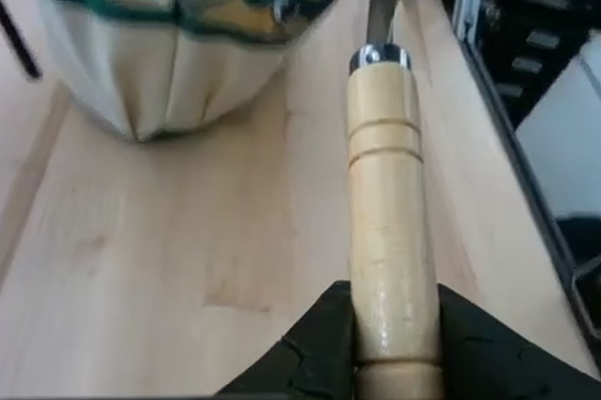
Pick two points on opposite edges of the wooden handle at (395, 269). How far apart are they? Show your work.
Actual size ≈ 1.6 cm
Edge pixels: (351, 272), (432, 268)
Size in the image = √((432 - 351)² + (272 - 268)²) = 81 px
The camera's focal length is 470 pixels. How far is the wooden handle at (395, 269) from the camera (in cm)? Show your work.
Depth = focal length × actual size / size in the image = 470 × 1.6 / 81 = 9.3 cm
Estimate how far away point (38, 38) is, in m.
0.33
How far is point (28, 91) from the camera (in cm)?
29.6
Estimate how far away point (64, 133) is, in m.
0.28
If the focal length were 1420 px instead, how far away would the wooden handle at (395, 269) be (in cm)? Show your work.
Depth = focal length × actual size / size in the image = 1420 × 1.6 / 81 = 28.0 cm
